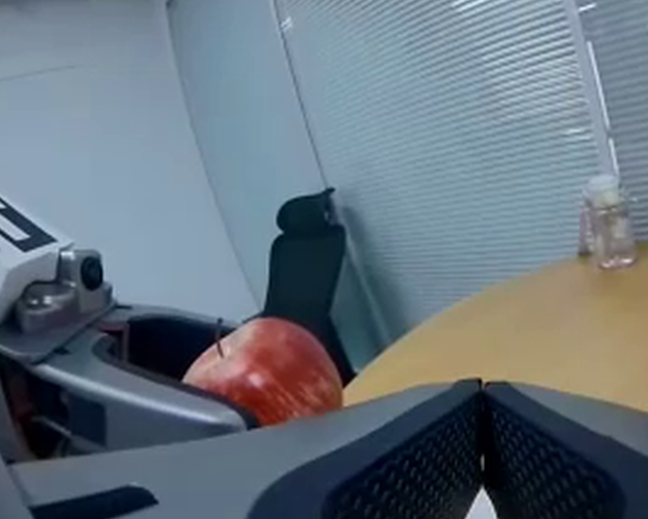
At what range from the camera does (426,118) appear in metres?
1.016

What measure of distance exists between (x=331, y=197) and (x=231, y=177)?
0.820 meters

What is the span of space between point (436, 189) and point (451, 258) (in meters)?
0.234

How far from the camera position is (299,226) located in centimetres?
146.2

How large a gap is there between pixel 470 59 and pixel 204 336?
0.929m

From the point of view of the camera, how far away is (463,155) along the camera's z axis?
96.9cm

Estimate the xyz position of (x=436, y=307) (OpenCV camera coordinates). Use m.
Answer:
(0.389, 0.179, 1.299)

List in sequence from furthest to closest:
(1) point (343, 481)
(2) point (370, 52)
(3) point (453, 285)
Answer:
(3) point (453, 285)
(2) point (370, 52)
(1) point (343, 481)

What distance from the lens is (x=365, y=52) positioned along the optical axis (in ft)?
3.589

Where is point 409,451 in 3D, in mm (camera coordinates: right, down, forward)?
(17, 44, 81)

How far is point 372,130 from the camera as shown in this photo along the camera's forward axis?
47.03 inches

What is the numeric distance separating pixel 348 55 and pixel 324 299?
809 mm

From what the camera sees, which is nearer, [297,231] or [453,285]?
[453,285]

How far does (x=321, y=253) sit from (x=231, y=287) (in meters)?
1.204

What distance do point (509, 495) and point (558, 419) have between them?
0.097ft

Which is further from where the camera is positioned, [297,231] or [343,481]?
[297,231]

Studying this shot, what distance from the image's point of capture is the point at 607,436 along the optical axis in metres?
0.063

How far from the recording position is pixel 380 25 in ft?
3.325

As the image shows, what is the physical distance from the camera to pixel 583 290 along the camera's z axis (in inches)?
21.24

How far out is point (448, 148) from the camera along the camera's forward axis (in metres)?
0.996

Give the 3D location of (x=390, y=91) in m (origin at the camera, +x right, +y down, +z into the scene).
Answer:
(0.179, -0.518, 1.080)

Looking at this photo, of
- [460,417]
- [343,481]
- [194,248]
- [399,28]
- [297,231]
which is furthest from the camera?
[194,248]

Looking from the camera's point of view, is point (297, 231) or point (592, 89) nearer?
point (592, 89)
